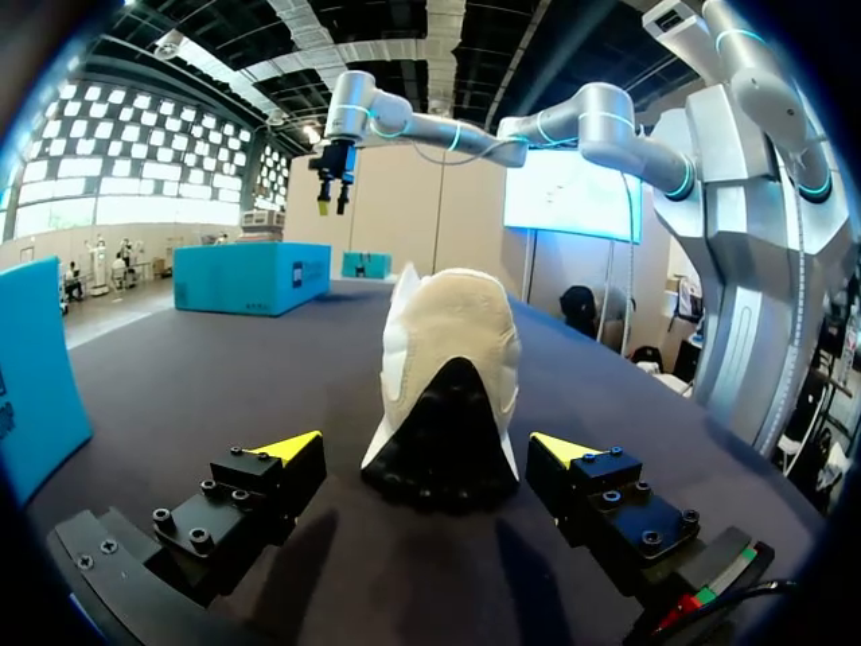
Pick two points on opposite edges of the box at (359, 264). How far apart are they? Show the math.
Physical span ~ 31.5 cm
Edges: (342, 263), (390, 267)
Apparent span = sqrt((390 - 342)**2 + (267 - 263)**2) = 48 px
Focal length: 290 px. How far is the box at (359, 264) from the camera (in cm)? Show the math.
Distance = focal length * physical span / apparent span = 290 * 31.5 / 48 = 190.3 cm
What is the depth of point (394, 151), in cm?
218.5
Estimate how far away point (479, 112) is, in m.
4.891
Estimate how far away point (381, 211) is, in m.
2.343
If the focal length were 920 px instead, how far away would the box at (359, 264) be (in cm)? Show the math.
Distance = focal length * physical span / apparent span = 920 * 31.5 / 48 = 603.8 cm
